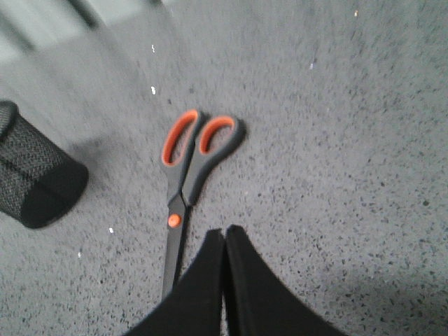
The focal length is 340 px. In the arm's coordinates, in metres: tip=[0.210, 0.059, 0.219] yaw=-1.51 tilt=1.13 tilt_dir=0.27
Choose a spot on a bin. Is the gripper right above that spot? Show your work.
Bin: pixel (32, 175)
Going straight down, the gripper lands at: (308, 333)
Offset right in the picture ~ -0.215 m
Offset up in the picture ~ 0.147 m
Picture right, in the arm's axes = (cos(yaw), sin(yaw)) = (cos(-1.51), sin(-1.51)) = (0.061, -0.998)
Picture up, in the arm's axes = (-sin(yaw), cos(yaw)) = (0.998, 0.061)
Move = offset right * picture right + offset up * picture up = -0.215 * (0.061, -0.998) + 0.147 * (0.998, 0.061) = (0.134, 0.224) m
Target = tip + move = (0.210, 0.059) + (0.134, 0.224) = (0.344, 0.283) m
Distance to move = sqrt(0.134**2 + 0.224**2) = 0.261 m
Lined up (within 0.02 m)? 0.261 >= 0.02, so no
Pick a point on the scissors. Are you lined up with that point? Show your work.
Scissors: pixel (188, 178)
Going straight down, the gripper lands at: (308, 333)
Offset right in the picture ~ -0.075 m
Offset up in the picture ~ 0.124 m
Picture right, in the arm's axes = (cos(yaw), sin(yaw)) = (cos(-1.51), sin(-1.51)) = (0.061, -0.998)
Picture up, in the arm's axes = (-sin(yaw), cos(yaw)) = (0.998, 0.061)
Move = offset right * picture right + offset up * picture up = -0.075 * (0.061, -0.998) + 0.124 * (0.998, 0.061) = (0.119, 0.082) m
Target = tip + move = (0.210, 0.059) + (0.119, 0.082) = (0.329, 0.141) m
Distance to move = sqrt(0.119**2 + 0.082**2) = 0.145 m
Lined up (within 0.02 m)? 0.145 >= 0.02, so no
